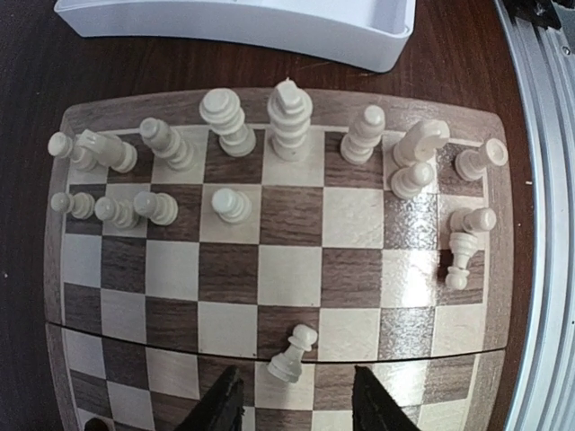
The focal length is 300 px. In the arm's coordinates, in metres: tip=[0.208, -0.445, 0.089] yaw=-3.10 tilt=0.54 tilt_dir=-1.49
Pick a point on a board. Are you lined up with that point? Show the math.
Board: at (346, 259)
Spot straight below the gripper: (301, 348)
Gap right in the picture ~ 0.022 m
Gap up in the picture ~ 0.041 m
Picture right, in the arm's axes = (cos(yaw), sin(yaw)) = (cos(-3.10), sin(-3.10)) = (-0.999, -0.042)
Picture up, in the arm's axes = (-sin(yaw), cos(yaw)) = (0.042, -0.999)
Move = gap right * picture right + gap up * picture up = 0.022 * (-0.999, -0.042) + 0.041 * (0.042, -0.999) = (-0.020, -0.042) m
Goal = tip + move = (0.208, -0.445) + (-0.020, -0.042) = (0.188, -0.487) m
Distance to move = sqrt((-0.020)**2 + (-0.042)**2) = 0.047 m
Lined up (within 0.02 m)? 0.047 >= 0.02, so no
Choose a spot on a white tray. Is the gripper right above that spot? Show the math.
White tray: at (364, 33)
Spot straight below the gripper: (301, 348)
Gap right in the picture ~ 0.036 m
Gap up in the picture ~ 0.164 m
Picture right, in the arm's axes = (cos(yaw), sin(yaw)) = (cos(-3.10), sin(-3.10)) = (-0.999, -0.042)
Picture up, in the arm's axes = (-sin(yaw), cos(yaw)) = (0.042, -0.999)
Move = gap right * picture right + gap up * picture up = 0.036 * (-0.999, -0.042) + 0.164 * (0.042, -0.999) = (-0.029, -0.165) m
Goal = tip + move = (0.208, -0.445) + (-0.029, -0.165) = (0.179, -0.610) m
Distance to move = sqrt((-0.029)**2 + (-0.165)**2) = 0.168 m
Lined up (within 0.02 m)? 0.168 >= 0.02, so no
